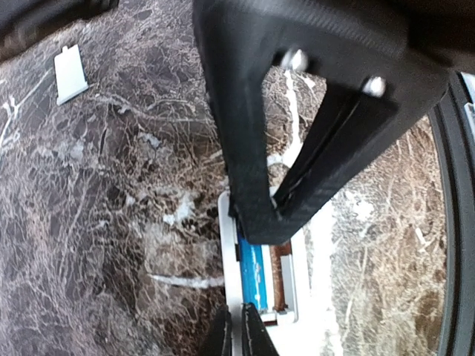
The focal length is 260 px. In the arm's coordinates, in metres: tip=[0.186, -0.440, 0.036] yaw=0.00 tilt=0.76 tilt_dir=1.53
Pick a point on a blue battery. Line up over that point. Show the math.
Blue battery: pixel (251, 261)
Where the gripper would land: (235, 305)
Error right in the picture ≈ 0.006 m
Error up in the picture ≈ 0.022 m
Picture right, in the arm's axes = (cos(yaw), sin(yaw)) = (cos(0.00), sin(0.00)) = (1.000, 0.000)
Picture up, in the arm's axes = (-sin(yaw), cos(yaw)) = (0.000, 1.000)
Move = error right × picture right + error up × picture up = 0.006 × (1.000, 0.000) + 0.022 × (0.000, 1.000) = (0.006, 0.022) m
Target = tip + move = (0.186, -0.440) + (0.006, 0.022) = (0.192, -0.418) m
Length of the move = √(0.006² + 0.022²) = 0.023 m
Lined up before moving (within 0.02 m)? 0.023 ≥ 0.02, so no
